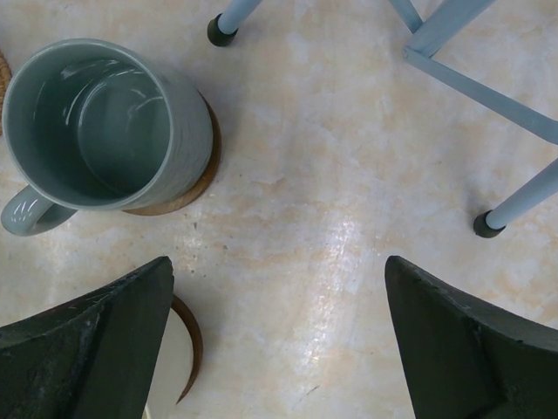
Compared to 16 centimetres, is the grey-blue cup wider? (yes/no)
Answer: No.
